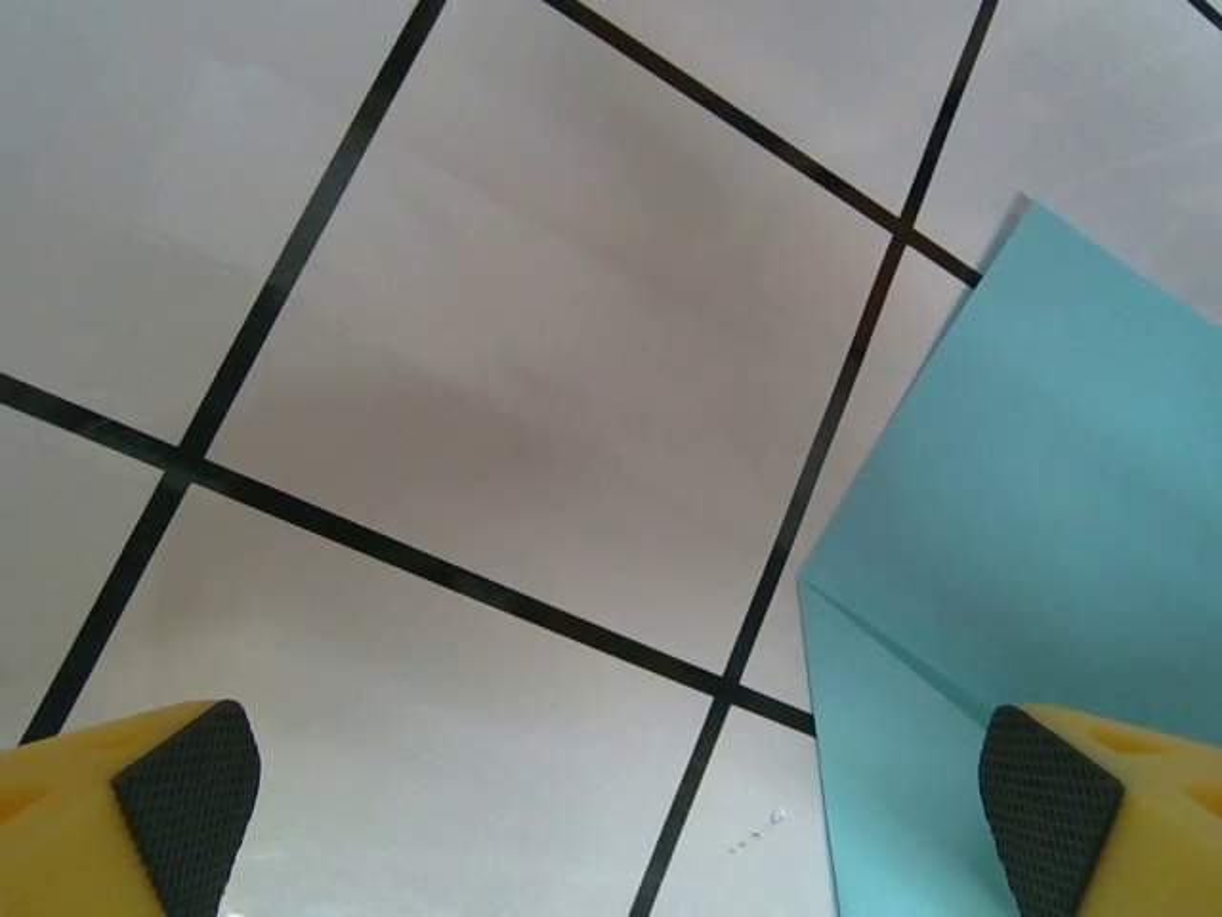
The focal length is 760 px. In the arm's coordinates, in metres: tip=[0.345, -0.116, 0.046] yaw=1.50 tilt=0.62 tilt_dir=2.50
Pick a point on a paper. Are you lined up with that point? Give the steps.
Paper: at (1012, 518)
Where the gripper would land, going straight down: (538, 673)
Offset right in the image: about 0.105 m
Offset up in the image: about 0.026 m
Image right, in the arm's axes = (cos(yaw), sin(yaw)) = (cos(1.50), sin(1.50)) = (0.071, 0.997)
Image up, in the arm's axes = (-sin(yaw), cos(yaw)) = (-0.997, 0.071)
Move = offset right * image right + offset up * image up = 0.105 * (0.071, 0.997) + 0.026 * (-0.997, 0.071) = (-0.018, 0.107) m
Target = tip + move = (0.345, -0.116) + (-0.018, 0.107) = (0.327, -0.009) m
Distance to move = sqrt((-0.018)^2 + 0.107^2) = 0.109 m
Lined up (within 0.02 m)? 0.109 >= 0.02, so no
